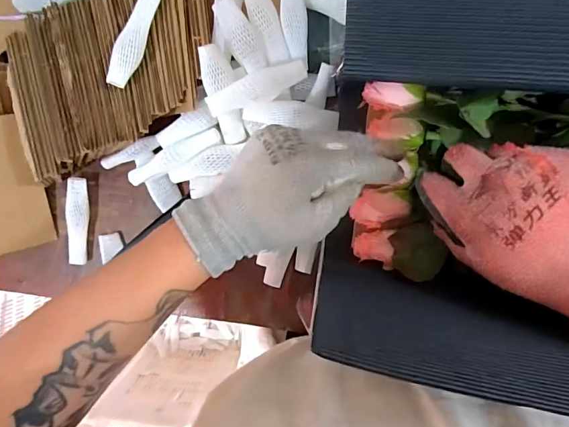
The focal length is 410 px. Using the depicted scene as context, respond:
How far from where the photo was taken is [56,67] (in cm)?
37.4

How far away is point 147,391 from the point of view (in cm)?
119.7

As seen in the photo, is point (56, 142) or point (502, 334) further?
point (56, 142)

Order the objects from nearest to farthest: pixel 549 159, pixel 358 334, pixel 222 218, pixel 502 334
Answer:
pixel 549 159 → pixel 222 218 → pixel 502 334 → pixel 358 334

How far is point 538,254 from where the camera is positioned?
225 mm

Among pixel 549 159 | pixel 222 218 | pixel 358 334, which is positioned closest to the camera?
pixel 549 159

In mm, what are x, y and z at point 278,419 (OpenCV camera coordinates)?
(-3, 110, 238)

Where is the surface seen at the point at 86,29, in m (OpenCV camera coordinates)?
(-0.182, -0.170, 0.372)

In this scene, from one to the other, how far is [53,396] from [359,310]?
22.0cm

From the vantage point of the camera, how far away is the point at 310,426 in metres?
0.230

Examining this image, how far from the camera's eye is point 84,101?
37.9 cm

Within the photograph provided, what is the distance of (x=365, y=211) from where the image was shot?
0.331 meters

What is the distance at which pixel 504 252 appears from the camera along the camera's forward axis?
23.0 cm

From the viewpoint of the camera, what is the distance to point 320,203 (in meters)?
0.269

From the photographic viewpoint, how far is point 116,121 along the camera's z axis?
37.9 cm

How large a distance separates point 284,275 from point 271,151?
195 millimetres

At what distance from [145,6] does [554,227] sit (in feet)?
1.159

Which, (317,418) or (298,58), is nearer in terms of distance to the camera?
(317,418)

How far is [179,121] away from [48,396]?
0.786 ft

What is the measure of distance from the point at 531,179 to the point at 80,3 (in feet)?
1.297

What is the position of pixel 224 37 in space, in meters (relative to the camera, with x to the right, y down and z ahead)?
(-0.055, -0.163, 0.368)

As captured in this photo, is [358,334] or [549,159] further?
[358,334]

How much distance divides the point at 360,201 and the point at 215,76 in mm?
165
